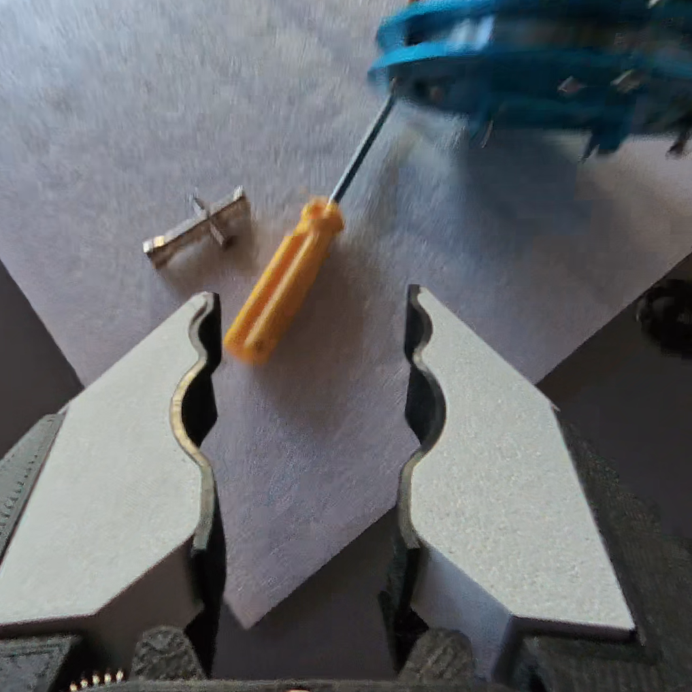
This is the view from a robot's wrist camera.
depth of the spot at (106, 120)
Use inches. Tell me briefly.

I'd estimate 9.5 inches.

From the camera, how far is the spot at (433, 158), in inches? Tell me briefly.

About 9.4 inches.

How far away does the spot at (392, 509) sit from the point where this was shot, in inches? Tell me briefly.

Looks like 7.4 inches.

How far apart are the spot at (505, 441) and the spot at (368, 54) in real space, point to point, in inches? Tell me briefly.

approx 9.0 inches

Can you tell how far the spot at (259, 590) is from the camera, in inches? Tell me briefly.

Looks like 6.9 inches.

